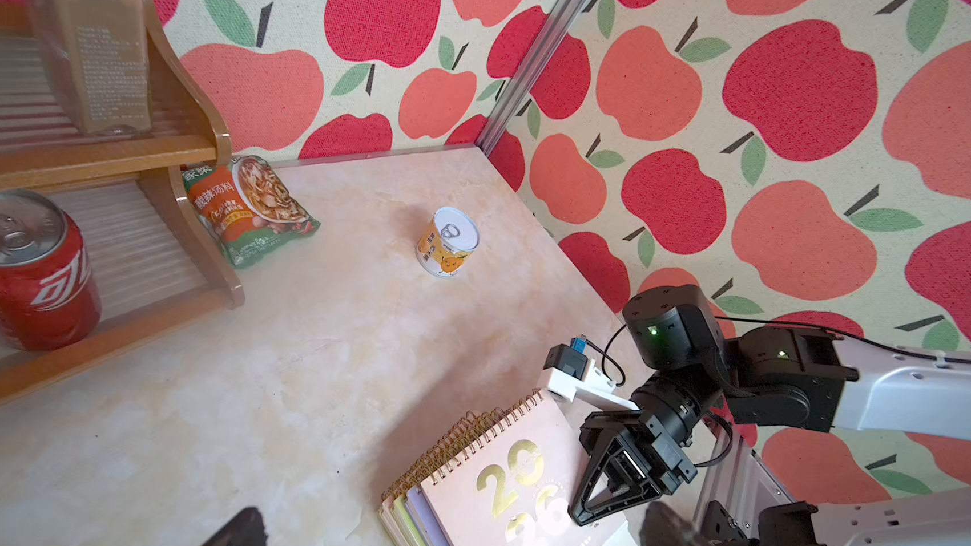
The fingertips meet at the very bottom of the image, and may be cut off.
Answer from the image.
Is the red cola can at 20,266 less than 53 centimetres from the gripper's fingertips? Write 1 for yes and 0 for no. 1
